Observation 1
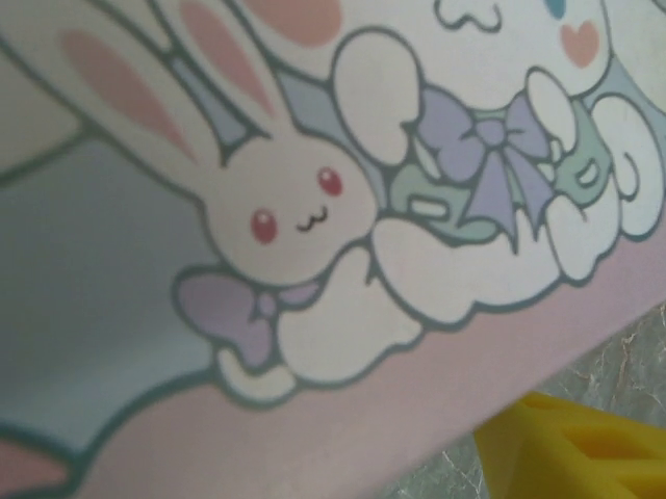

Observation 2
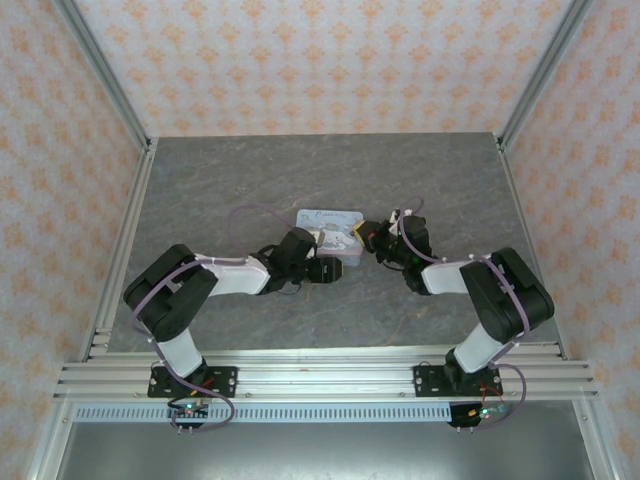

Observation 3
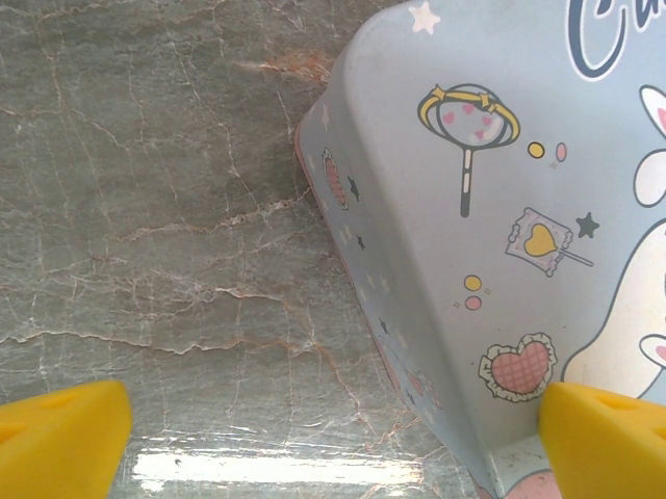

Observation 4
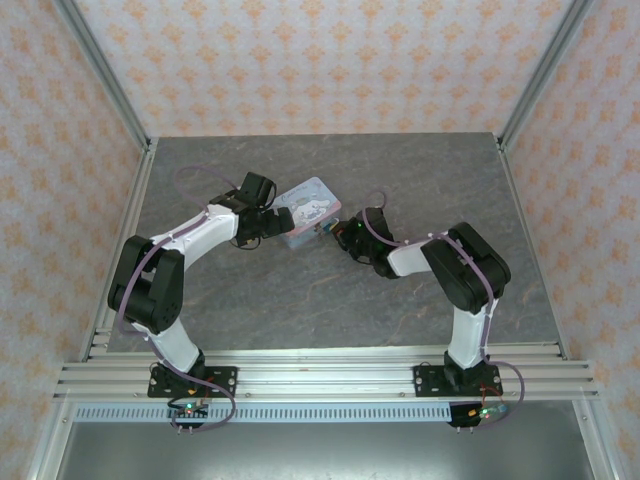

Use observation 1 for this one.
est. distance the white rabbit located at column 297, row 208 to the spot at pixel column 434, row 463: 13.0 cm
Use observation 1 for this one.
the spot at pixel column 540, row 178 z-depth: 4.7 cm
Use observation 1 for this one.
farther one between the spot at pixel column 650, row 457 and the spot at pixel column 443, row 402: the spot at pixel column 650, row 457
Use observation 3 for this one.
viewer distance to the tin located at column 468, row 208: 8.3 cm
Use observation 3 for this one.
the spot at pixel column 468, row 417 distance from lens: 8.9 cm
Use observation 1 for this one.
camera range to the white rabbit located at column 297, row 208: 3.0 cm
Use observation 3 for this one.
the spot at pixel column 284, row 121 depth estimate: 14.5 cm
